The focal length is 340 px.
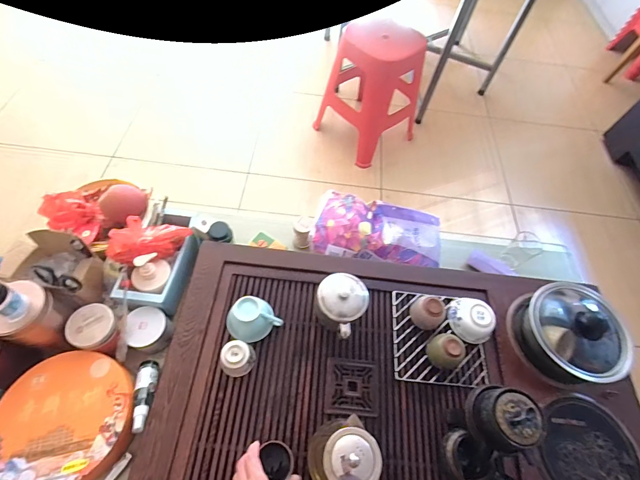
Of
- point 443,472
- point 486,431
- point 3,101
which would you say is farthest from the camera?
point 3,101

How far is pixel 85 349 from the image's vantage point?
661mm

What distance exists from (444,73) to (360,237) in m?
1.381

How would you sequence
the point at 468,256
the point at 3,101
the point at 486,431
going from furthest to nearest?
the point at 3,101 > the point at 468,256 > the point at 486,431

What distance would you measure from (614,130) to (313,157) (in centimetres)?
135.6

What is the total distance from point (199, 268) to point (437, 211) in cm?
110.7

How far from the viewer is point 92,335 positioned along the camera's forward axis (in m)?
0.657

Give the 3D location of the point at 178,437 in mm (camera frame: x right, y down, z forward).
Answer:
(-240, 335, 578)

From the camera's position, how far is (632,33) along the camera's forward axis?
1682mm

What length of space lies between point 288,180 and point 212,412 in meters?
1.075

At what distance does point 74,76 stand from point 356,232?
1.819 metres

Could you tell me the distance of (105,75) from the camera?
5.984ft

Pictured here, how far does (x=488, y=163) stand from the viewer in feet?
5.095

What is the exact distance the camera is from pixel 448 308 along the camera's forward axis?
2.393ft

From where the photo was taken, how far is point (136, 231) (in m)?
0.714

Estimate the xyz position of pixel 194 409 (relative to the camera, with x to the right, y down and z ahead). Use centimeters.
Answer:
(-22.2, 30.0, 60.3)

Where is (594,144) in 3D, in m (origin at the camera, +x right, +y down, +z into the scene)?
(1.274, -0.445, 1.575)

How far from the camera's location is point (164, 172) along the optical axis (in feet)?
5.011

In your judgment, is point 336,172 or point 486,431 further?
point 336,172

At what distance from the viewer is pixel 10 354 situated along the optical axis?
68.9 centimetres

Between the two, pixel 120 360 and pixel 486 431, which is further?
pixel 120 360

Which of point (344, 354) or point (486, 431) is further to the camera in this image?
point (344, 354)

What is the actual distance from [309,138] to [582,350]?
132.3 cm
